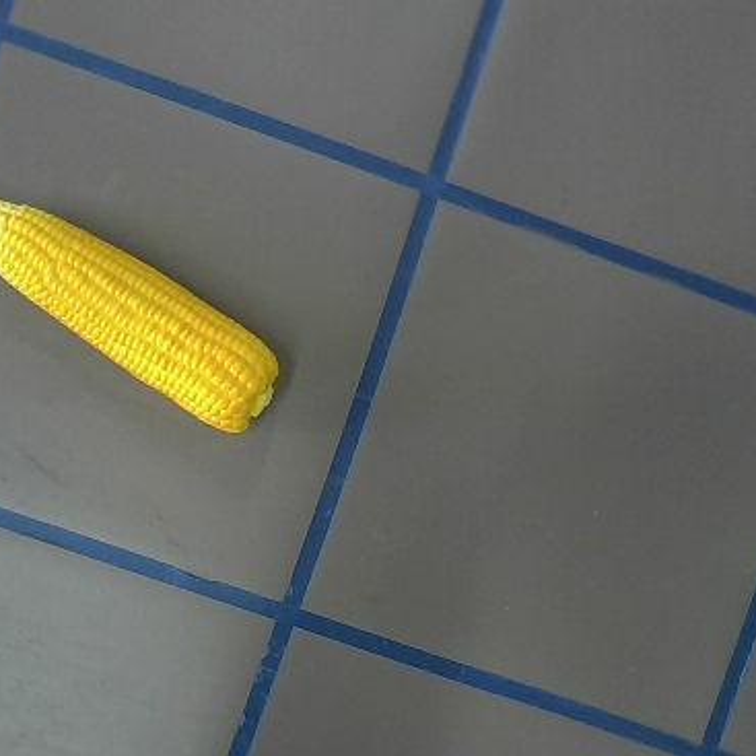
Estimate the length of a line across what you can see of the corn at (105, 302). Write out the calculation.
Actual span ≈ 4.5 cm
Endpoints: (82, 338), (135, 259)
Span in pixels = √((135 − 82)² + (338 − 259)²) = 95 px
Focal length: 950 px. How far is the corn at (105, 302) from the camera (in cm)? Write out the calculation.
Depth = focal length × actual span ÷ span in pixels = 950 × 4.5 ÷ 95 = 45.0 cm
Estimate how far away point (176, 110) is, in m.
0.49
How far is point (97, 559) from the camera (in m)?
0.49
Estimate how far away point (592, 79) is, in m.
0.51
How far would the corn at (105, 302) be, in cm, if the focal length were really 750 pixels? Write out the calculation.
Depth = focal length × actual span ÷ span in pixels = 750 × 4.5 ÷ 95 = 35.5 cm
